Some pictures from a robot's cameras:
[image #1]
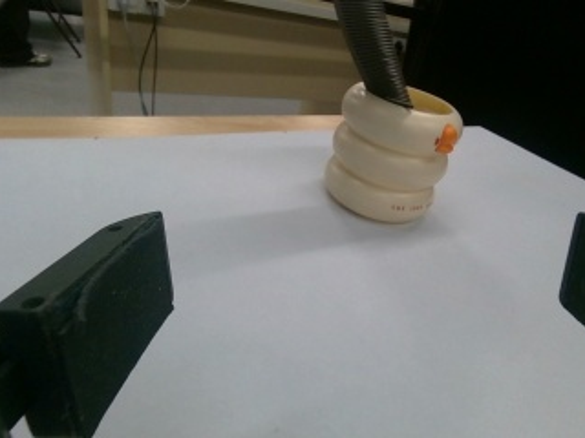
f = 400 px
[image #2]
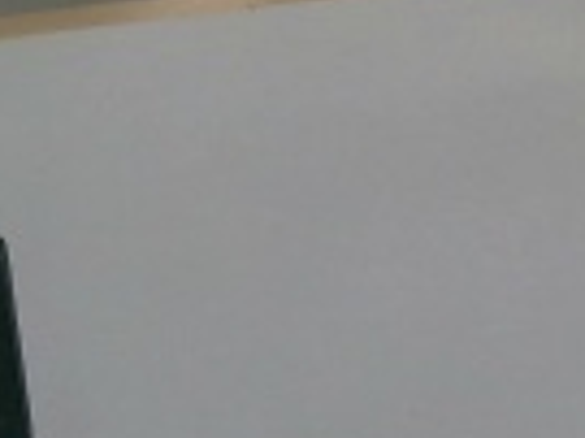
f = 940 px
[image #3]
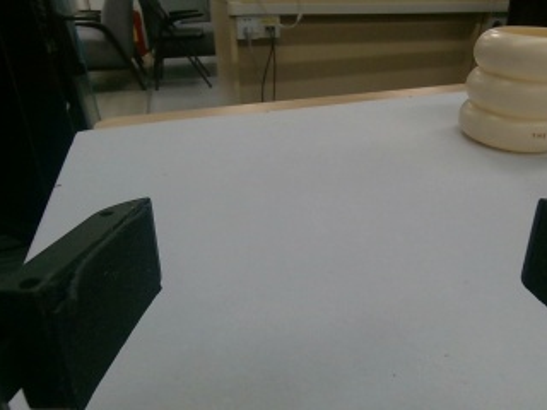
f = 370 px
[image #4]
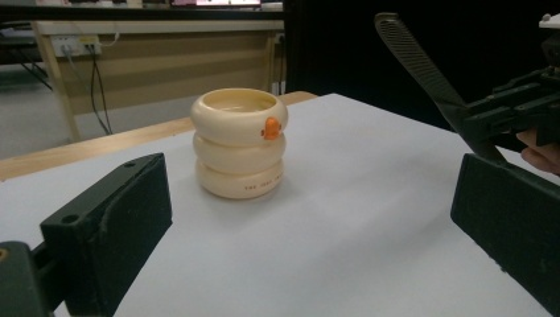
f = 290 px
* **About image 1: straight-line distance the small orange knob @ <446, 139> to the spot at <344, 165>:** 85 mm
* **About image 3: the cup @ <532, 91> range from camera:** 298 mm
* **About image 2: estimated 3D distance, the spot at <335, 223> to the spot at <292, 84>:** 109 mm
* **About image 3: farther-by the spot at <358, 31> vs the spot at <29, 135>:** 398 mm
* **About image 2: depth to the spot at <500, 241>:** 264 mm
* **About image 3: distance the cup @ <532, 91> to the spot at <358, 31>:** 1448 mm
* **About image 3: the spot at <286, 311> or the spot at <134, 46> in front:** The spot at <286, 311>
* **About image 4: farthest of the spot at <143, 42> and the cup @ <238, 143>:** The spot at <143, 42>
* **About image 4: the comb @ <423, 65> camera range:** 247 mm
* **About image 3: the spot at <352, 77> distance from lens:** 1683 mm
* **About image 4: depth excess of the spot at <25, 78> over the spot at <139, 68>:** 1452 mm
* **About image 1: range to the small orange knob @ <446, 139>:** 295 mm
